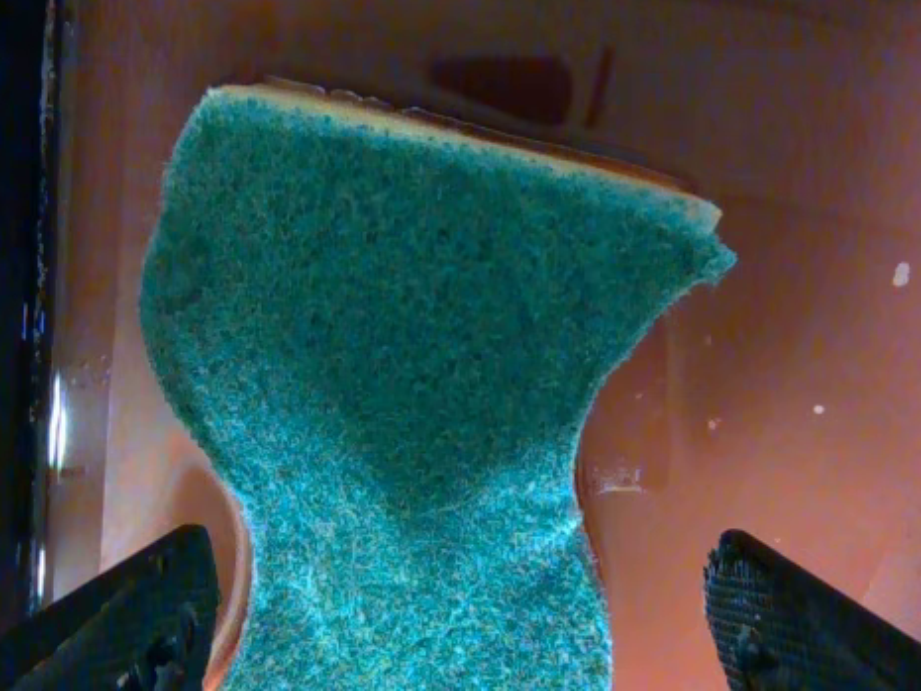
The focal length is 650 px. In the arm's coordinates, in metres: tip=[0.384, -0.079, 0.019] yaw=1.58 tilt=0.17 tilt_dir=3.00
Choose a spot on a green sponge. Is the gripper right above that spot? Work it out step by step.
Green sponge: at (420, 377)
Spot straight below the gripper: (456, 541)
Error right in the picture ≈ -0.006 m
Error up in the picture ≈ 0.027 m
Picture right, in the arm's axes = (cos(yaw), sin(yaw)) = (cos(1.58), sin(1.58)) = (-0.009, 1.000)
Picture up, in the arm's axes = (-sin(yaw), cos(yaw)) = (-1.000, -0.009)
Move = error right * picture right + error up * picture up = -0.006 * (-0.009, 1.000) + 0.027 * (-1.000, -0.009) = (-0.027, -0.006) m
New position = tip + move = (0.384, -0.079) + (-0.027, -0.006) = (0.357, -0.085) m
Length of the move = sqrt((-0.027)^2 + (-0.006)^2) = 0.028 m
Lined up (within 0.02 m)? 0.028 >= 0.02, so no
